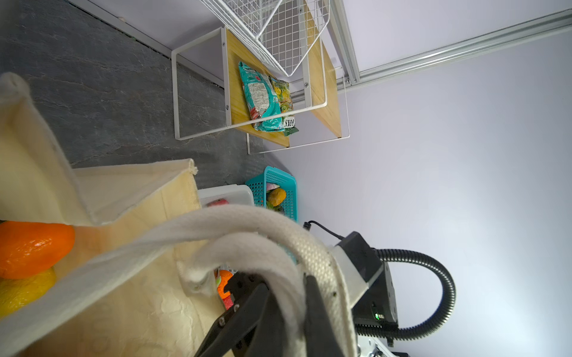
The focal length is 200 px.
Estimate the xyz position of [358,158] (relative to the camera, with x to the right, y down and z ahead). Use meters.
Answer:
(0.260, -0.062, 0.755)

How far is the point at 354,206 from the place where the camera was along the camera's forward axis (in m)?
0.767

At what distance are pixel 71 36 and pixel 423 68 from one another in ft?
2.849

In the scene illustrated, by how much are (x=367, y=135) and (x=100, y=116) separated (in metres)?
0.731

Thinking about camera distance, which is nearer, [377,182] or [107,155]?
[107,155]

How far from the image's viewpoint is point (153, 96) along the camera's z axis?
1.427ft

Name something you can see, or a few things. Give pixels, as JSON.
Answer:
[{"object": "white rope handle", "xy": [247, 216]}]

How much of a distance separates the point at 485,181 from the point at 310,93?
0.639 m

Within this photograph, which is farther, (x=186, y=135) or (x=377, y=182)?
(x=377, y=182)

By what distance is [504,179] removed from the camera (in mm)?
594

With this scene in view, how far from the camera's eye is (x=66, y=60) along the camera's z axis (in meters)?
0.316

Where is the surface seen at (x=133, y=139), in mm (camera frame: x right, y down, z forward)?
(-303, -67, 389)

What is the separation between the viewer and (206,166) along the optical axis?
0.550 meters

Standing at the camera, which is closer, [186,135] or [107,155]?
[107,155]

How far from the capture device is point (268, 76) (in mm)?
554

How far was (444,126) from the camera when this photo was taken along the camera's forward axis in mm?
646

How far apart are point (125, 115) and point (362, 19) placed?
54.0cm

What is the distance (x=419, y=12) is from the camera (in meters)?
0.461
